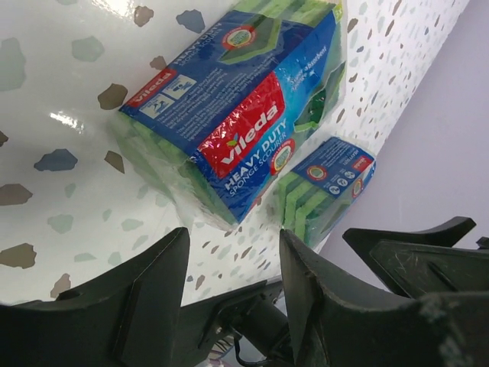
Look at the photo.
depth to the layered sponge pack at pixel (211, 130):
13 cm.
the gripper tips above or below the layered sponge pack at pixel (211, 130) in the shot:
Below.
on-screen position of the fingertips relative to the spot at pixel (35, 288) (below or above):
Above.
